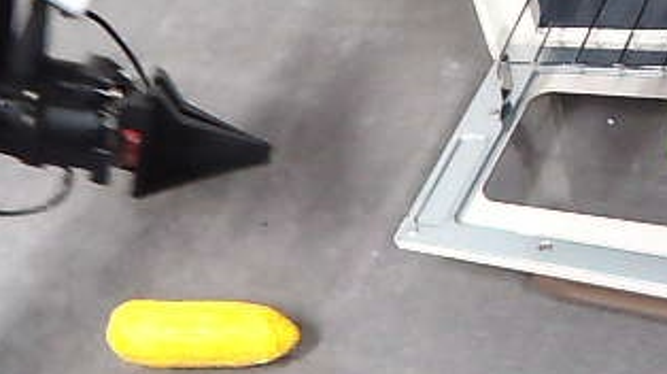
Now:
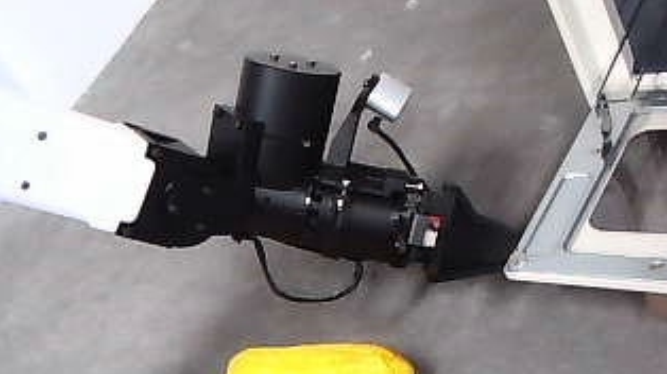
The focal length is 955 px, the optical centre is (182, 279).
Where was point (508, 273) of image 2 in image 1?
[399, 241]
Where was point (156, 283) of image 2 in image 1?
[40, 215]
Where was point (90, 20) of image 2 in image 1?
out of view
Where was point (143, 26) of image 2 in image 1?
out of view
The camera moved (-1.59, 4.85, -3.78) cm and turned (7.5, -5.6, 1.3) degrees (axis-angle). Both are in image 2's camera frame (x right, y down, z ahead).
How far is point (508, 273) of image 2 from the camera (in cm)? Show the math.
Match in image 1: (399, 241)
Lens distortion: small
Corrected for the turn = (399, 241) rotated by (-7.5, 5.6, -1.3) degrees = (501, 361)
Disparity in y = 361 - 273 = 88 px
Pixels from centre = 361 - 279 = 82 px
Depth = (focal length · move down - pixels from centre · move ahead) / disparity = (955 · 4.85 - 82 · (-3.78)) / 88 = (4631.75 - (-309.96)) / 88 = 4941.71 / 88 = 56.2 cm
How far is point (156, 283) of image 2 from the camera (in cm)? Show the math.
Match in image 1: (40, 215)
Lens distortion: small
Corrected for the turn = (40, 215) rotated by (-7.5, 5.6, -1.3) degrees = (134, 342)
Disparity in y = 342 - 283 = 59 px
Pixels from centre = 342 - 279 = 63 px
Depth = (focal length · move down - pixels from centre · move ahead) / disparity = (955 · 4.85 - 63 · (-3.78)) / 59 = (4631.75 - (-238.14)) / 59 = 4869.89 / 59 = 82.5 cm
